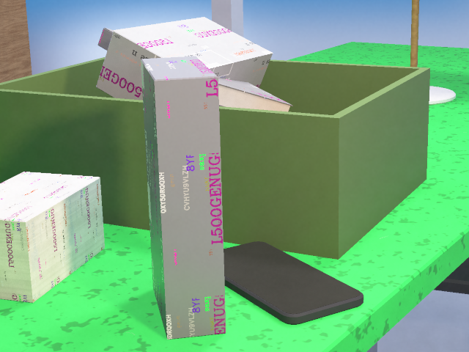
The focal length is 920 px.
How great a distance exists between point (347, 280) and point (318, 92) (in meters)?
0.336

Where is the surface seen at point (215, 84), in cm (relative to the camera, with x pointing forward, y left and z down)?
(58.5, 1.2, -5.8)

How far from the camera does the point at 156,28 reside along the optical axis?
92.5 centimetres

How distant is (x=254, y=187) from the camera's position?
782mm

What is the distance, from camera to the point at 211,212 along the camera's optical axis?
0.607 metres

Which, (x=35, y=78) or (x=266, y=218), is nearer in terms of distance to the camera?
(x=266, y=218)

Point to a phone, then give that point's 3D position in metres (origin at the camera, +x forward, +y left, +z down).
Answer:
(285, 284), at (0.694, -0.039, 0.082)

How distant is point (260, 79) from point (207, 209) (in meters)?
0.417

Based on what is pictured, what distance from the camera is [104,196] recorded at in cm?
86.1

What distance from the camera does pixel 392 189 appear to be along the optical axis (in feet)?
2.878

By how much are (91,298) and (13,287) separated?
59 mm

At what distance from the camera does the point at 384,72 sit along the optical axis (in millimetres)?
966

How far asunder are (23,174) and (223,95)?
200 millimetres

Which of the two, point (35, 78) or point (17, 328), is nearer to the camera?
point (17, 328)

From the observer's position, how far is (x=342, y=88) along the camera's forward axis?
0.993 metres

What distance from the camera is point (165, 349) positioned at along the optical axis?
613mm

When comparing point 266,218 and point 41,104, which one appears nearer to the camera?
point 266,218

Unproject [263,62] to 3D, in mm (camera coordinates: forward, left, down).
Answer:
(984, -31, -121)
